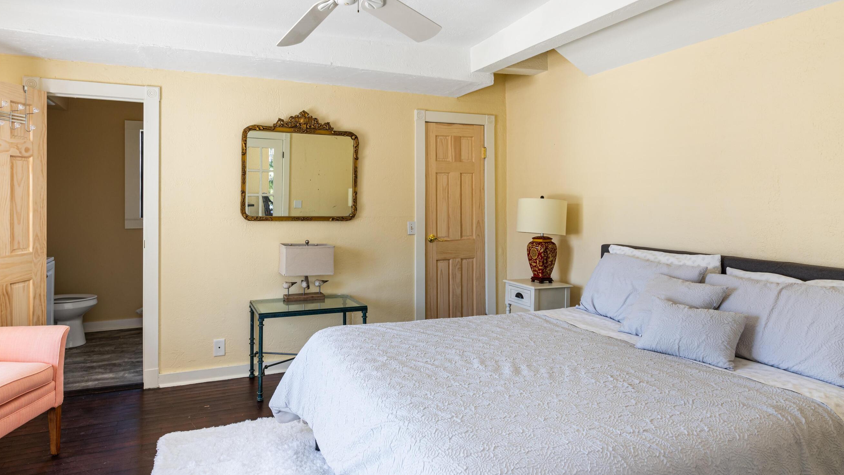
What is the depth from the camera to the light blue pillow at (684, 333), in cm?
199.1
